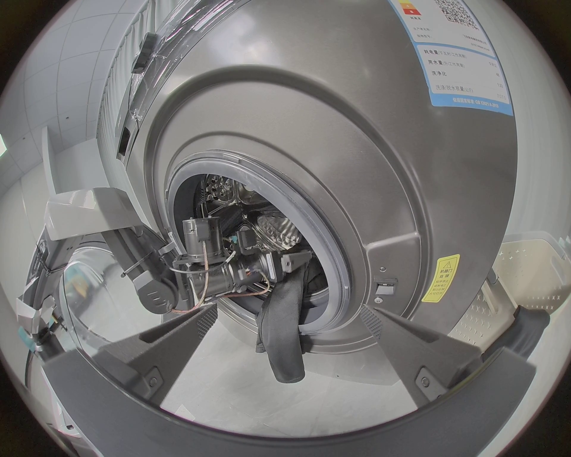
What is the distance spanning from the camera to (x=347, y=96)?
6.4 cm

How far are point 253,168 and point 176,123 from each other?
4.69 inches

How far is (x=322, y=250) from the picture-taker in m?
0.127

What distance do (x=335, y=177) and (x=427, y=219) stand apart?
0.066 meters

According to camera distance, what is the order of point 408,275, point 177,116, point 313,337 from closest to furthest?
point 408,275 < point 177,116 < point 313,337

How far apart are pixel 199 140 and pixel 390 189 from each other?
0.174m

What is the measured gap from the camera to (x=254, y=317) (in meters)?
0.305

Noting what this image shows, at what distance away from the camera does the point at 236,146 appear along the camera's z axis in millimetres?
120

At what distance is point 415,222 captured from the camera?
83 millimetres

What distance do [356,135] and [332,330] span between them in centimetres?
24.3

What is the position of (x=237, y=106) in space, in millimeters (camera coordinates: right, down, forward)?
(-37, -94, 97)

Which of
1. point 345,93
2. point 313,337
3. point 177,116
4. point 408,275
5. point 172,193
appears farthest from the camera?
point 313,337

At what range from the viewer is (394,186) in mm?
80

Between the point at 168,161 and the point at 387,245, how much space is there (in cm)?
27.1

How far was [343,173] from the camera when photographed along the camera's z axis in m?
0.093

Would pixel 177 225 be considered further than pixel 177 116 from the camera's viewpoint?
Yes

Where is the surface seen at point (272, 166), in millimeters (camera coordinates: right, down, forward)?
(-10, -49, 115)

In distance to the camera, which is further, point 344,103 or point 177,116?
point 177,116

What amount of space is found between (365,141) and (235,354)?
0.734 metres

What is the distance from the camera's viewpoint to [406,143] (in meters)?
0.063

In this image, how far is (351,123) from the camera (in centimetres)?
7.3

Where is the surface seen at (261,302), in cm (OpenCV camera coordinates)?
(-5.6, 17.0, 33.6)

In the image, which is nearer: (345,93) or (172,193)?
(345,93)
